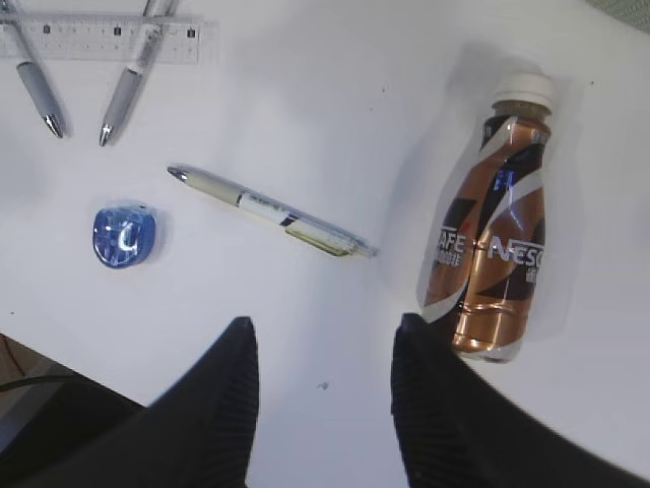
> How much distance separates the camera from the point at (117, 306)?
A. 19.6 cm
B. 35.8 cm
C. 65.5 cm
B
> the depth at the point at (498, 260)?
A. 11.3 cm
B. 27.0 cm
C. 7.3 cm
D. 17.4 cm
B
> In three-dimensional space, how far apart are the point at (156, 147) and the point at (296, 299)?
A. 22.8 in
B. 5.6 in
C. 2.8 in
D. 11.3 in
B
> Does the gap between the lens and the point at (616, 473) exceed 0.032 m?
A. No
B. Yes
B
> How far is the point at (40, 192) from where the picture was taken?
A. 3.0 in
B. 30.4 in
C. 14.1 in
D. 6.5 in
C
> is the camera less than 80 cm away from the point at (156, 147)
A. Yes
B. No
A
